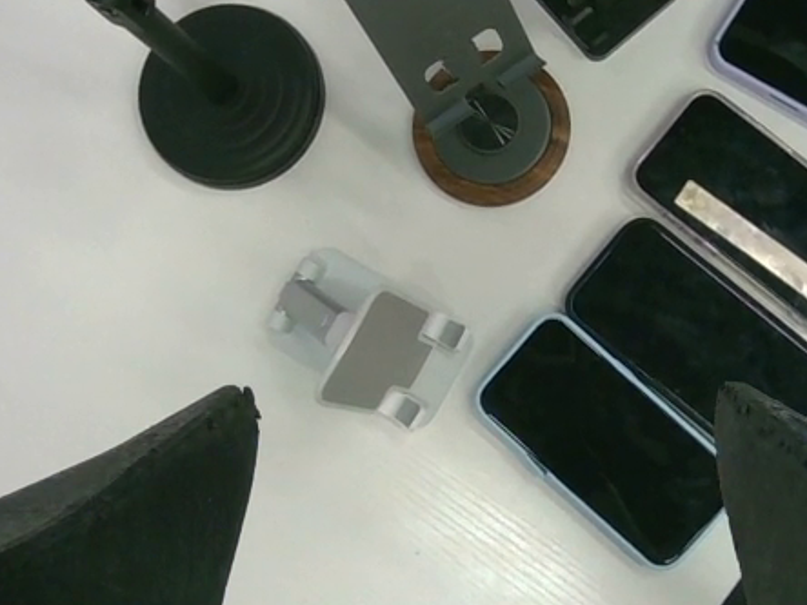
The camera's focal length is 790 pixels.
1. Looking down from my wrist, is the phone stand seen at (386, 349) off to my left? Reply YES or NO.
YES.
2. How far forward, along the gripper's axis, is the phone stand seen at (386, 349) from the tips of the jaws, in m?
0.154 meters.
